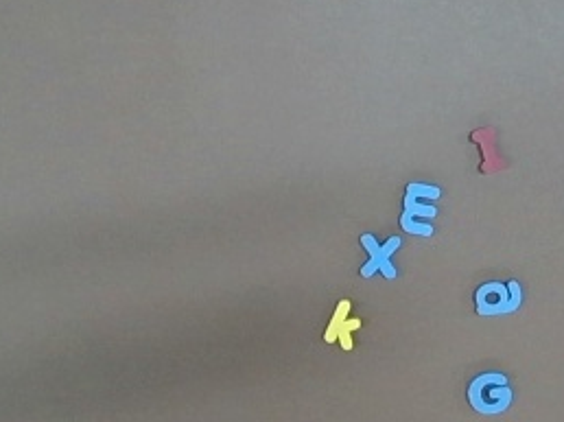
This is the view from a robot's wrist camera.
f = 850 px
pixel (296, 315) to pixel (311, 18) dist (inches) = 8.5
pixel (457, 71) depth value (inches) = 23.2
pixel (311, 18) z-depth (inches) = 23.4
pixel (154, 394) ↔ pixel (160, 127) distance (inches) = 7.8
Euclidean distance pixel (457, 208) to pixel (457, 71) (inches) = 3.9
